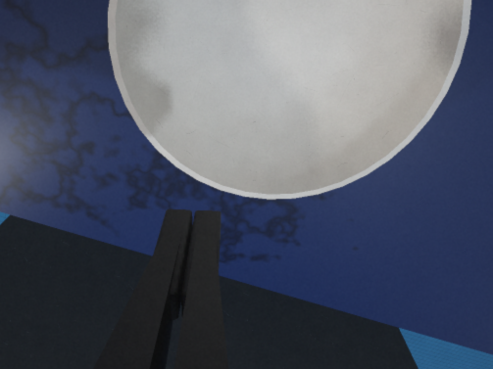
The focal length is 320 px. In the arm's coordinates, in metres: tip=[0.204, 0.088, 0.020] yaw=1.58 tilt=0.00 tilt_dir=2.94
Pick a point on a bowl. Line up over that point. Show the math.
Bowl: at (287, 37)
Where the gripper would land: (209, 128)
Offset right in the image ≈ 0.039 m
Offset up in the image ≈ 0.049 m
Image right, in the arm's axes = (cos(yaw), sin(yaw)) = (cos(1.58), sin(1.58)) = (-0.009, 1.000)
Image up, in the arm's axes = (-sin(yaw), cos(yaw)) = (-1.000, -0.009)
Move = offset right × image right + offset up × image up = 0.039 × (-0.009, 1.000) + 0.049 × (-1.000, -0.009) = (-0.049, 0.039) m
New position = tip + move = (0.204, 0.088) + (-0.049, 0.039) = (0.155, 0.127) m
Length of the move = √((-0.049)² + 0.039²) = 0.063 m
Lined up to begin with (within 0.02 m)? 0.063 ≥ 0.02, so no
